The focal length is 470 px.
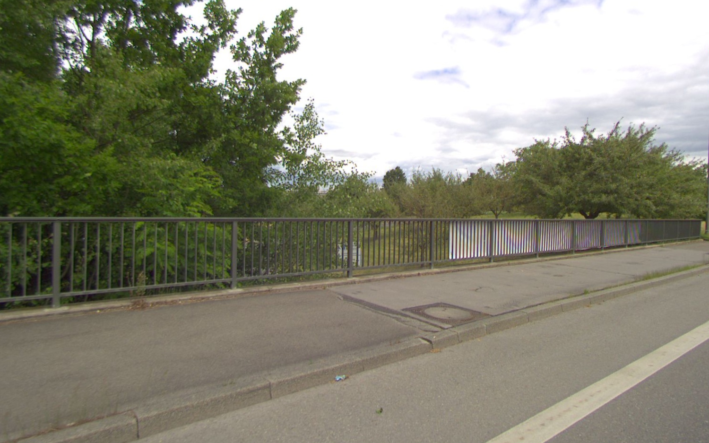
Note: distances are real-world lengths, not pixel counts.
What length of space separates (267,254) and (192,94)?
12.1ft

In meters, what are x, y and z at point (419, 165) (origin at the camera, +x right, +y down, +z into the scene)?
(8.97, -7.35, 64.05)

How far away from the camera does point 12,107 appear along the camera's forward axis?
17.8 ft

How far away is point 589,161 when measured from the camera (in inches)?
1132

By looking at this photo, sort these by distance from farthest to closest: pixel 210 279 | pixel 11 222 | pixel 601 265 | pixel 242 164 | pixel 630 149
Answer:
pixel 630 149 → pixel 601 265 → pixel 242 164 → pixel 210 279 → pixel 11 222

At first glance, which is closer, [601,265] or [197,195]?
[197,195]

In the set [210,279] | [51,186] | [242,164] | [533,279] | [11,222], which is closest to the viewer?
[11,222]

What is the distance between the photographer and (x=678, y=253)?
608 inches

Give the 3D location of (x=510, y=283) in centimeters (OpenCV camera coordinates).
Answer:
(274, 105, 830)

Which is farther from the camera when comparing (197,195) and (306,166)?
(306,166)

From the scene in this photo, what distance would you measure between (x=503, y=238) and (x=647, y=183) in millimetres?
17495

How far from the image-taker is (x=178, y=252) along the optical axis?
688cm

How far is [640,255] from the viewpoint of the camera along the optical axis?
14331 millimetres

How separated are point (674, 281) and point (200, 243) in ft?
31.9

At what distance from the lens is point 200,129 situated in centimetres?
935

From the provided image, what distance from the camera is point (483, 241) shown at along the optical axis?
11.0 m

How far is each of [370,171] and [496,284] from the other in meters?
4.23

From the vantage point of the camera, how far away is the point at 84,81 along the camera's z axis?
673cm

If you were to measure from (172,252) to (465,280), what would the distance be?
195 inches

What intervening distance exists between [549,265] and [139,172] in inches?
352

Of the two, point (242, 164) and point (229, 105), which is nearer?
point (229, 105)

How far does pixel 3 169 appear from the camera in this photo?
6944mm

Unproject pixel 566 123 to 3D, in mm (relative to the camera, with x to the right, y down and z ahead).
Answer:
(11766, -5227, 25960)
